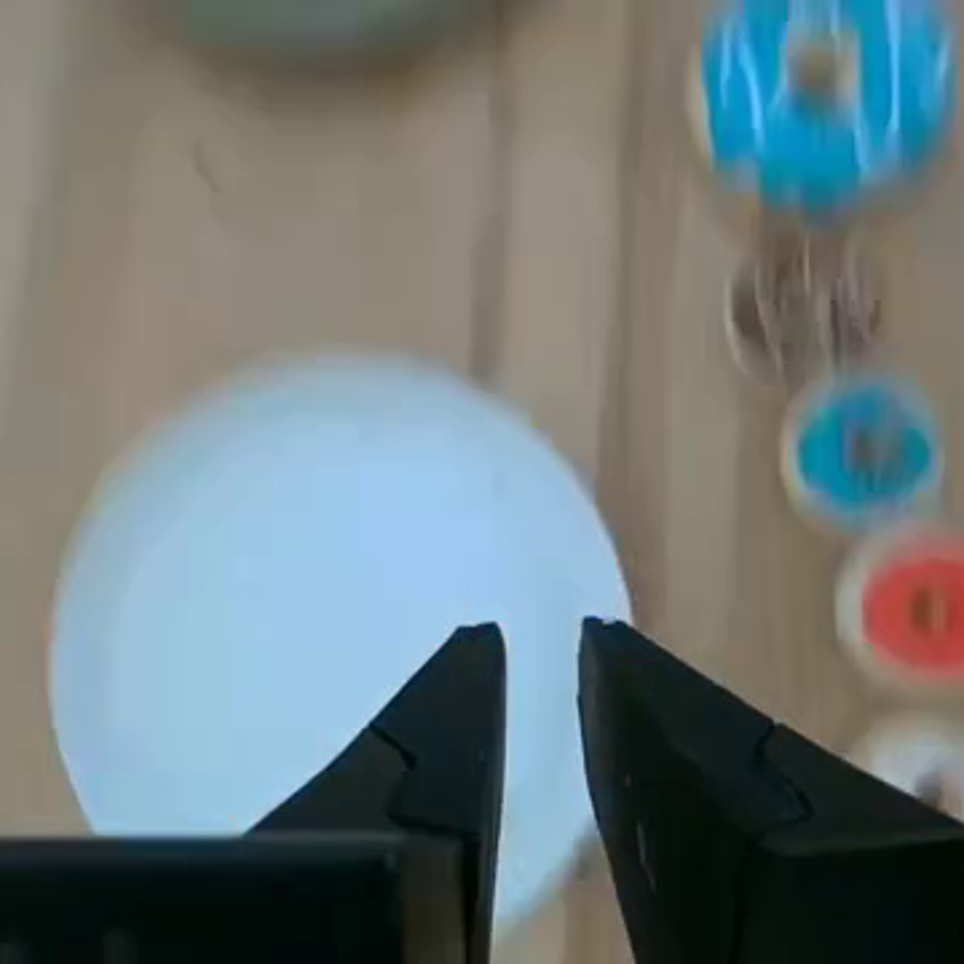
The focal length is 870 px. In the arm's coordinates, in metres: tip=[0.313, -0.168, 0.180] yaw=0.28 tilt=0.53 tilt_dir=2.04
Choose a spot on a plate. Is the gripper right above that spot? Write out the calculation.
Plate: at (314, 590)
Spot straight below the gripper: (546, 640)
Error right in the picture ≈ -0.077 m
Error up in the picture ≈ 0.017 m
Picture right, in the arm's axes = (cos(yaw), sin(yaw)) = (cos(0.28), sin(0.28)) = (0.961, 0.276)
Picture up, in the arm's axes = (-sin(yaw), cos(yaw)) = (-0.276, 0.961)
Move = error right × picture right + error up × picture up = -0.077 × (0.961, 0.276) + 0.017 × (-0.276, 0.961) = (-0.079, -0.005) m
New position = tip + move = (0.313, -0.168) + (-0.079, -0.005) = (0.234, -0.173) m
Length of the move = √((-0.079)² + (-0.005)²) = 0.079 m
Lined up (within 0.02 m)? 0.079 ≥ 0.02, so no
